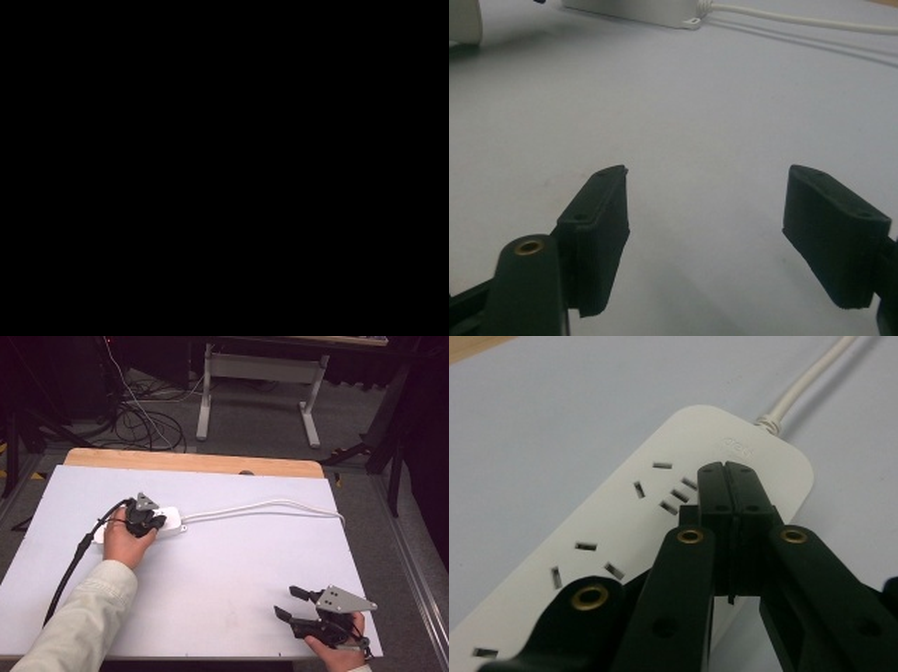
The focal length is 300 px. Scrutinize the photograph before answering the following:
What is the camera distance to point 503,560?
14.4 cm

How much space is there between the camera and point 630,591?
6.9 centimetres

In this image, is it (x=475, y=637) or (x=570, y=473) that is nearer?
(x=475, y=637)

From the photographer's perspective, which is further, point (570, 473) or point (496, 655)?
point (570, 473)

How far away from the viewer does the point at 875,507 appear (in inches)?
5.43

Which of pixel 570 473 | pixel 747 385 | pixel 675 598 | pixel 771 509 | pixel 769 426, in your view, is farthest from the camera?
pixel 747 385

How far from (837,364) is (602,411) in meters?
0.15

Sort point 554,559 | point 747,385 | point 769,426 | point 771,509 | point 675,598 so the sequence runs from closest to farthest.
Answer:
point 675,598 < point 771,509 < point 554,559 < point 769,426 < point 747,385

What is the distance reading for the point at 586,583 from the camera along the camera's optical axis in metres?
0.07

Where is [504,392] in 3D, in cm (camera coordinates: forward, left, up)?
(19.8, 10.4, 6.9)

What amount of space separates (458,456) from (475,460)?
10 millimetres

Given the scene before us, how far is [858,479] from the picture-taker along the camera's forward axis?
0.15 meters

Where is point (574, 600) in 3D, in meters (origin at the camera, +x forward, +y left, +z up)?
(0.063, 0.020, -0.019)

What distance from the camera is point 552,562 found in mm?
107

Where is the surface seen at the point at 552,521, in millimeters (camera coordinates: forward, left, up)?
(151, 58, -8)

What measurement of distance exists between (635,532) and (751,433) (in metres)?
0.06

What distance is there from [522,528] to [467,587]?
0.105 feet

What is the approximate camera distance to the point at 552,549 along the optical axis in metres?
0.11

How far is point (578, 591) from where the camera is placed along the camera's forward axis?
65mm

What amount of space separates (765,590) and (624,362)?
17.8cm

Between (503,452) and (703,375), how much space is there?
0.411ft

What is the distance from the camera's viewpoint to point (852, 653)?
0.04m

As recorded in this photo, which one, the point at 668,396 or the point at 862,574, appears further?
the point at 668,396
